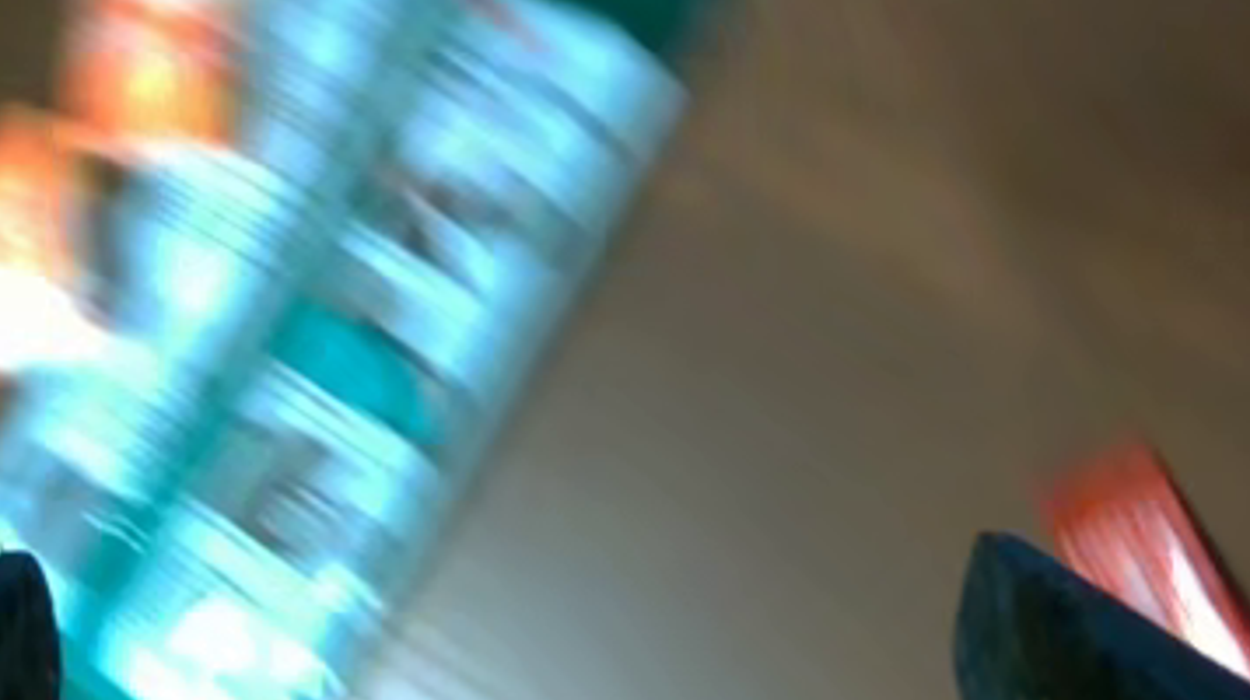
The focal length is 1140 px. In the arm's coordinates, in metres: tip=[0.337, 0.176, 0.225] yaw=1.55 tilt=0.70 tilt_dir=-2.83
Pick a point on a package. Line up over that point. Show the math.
Package: at (148, 82)
Where the gripper would land: (711, 543)
Offset right in the image ≈ -0.161 m
Offset up in the image ≈ 0.134 m
Image right, in the arm's axes = (cos(yaw), sin(yaw)) = (cos(1.55), sin(1.55)) = (0.021, 1.000)
Image up, in the arm's axes = (-sin(yaw), cos(yaw)) = (-1.000, 0.021)
Move = offset right * image right + offset up * image up = -0.161 * (0.021, 1.000) + 0.134 * (-1.000, 0.021) = (-0.137, -0.158) m
Target = tip + move = (0.337, 0.176) + (-0.137, -0.158) = (0.200, 0.018) m
Distance to move = sqrt((-0.137)^2 + (-0.158)^2) = 0.209 m
Lined up before the move (within 0.02 m)? 0.209 >= 0.02, so no
